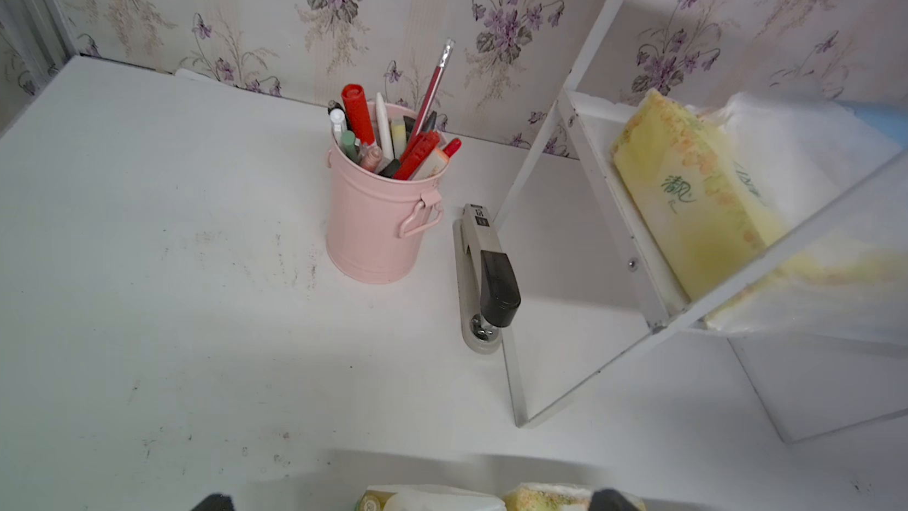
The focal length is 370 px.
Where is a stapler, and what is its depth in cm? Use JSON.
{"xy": [488, 287], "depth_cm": 30.6}
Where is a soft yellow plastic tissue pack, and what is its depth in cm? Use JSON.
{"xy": [713, 226], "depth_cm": 16.7}
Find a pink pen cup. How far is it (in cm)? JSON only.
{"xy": [382, 210], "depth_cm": 28.0}
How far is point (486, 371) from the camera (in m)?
0.327
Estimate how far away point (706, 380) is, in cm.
38.0
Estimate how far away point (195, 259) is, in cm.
32.1
